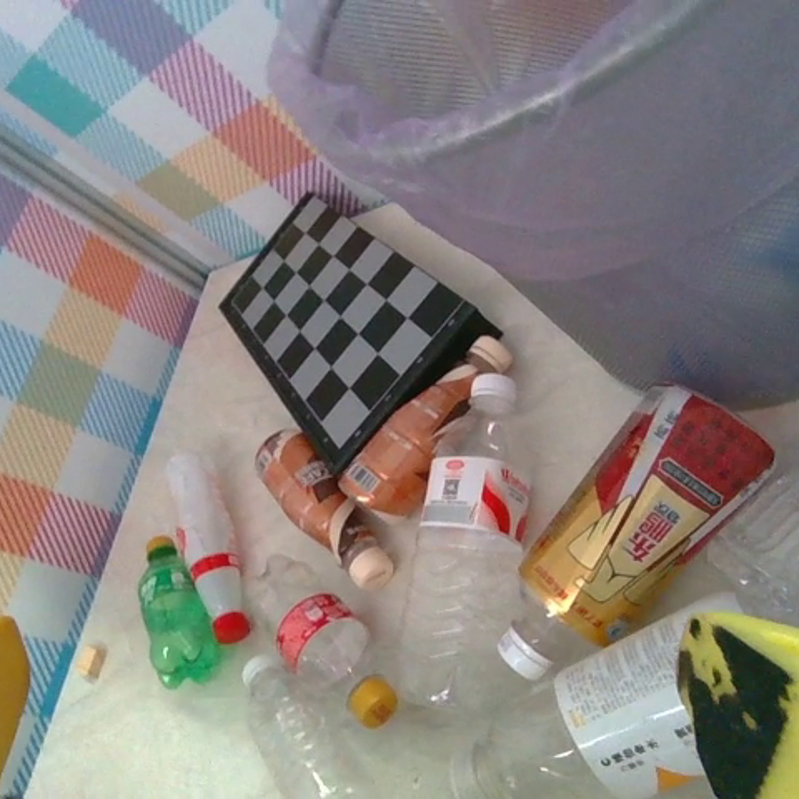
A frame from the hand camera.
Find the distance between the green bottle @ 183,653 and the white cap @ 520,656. approx. 32.2 cm
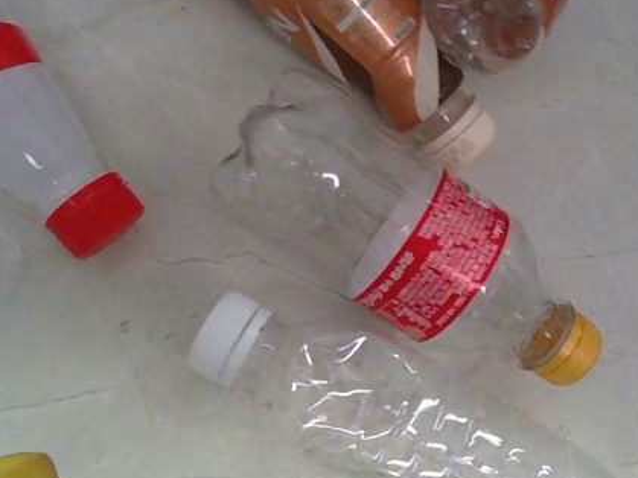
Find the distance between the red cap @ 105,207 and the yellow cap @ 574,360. approx. 17.9 cm
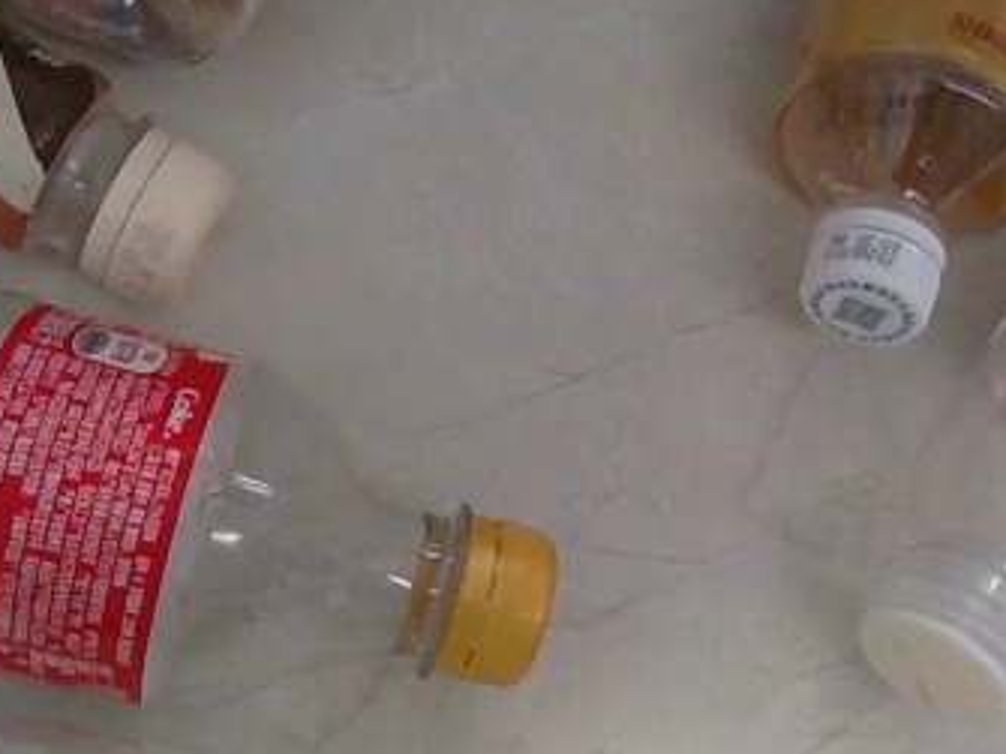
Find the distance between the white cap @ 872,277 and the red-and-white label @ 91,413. approx. 15.6 cm
